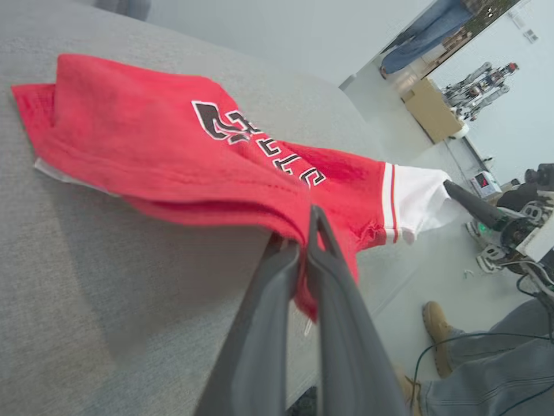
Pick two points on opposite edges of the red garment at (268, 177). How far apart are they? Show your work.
Physical size ≈ 38.9 cm
Opposite edges: (12, 91), (421, 228)
Size in the image = sqrt((421 - 12)^2 + (228 - 91)^2) = 431 px
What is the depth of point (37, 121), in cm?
20.9
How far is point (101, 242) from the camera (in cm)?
20.6
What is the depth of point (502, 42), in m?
3.226
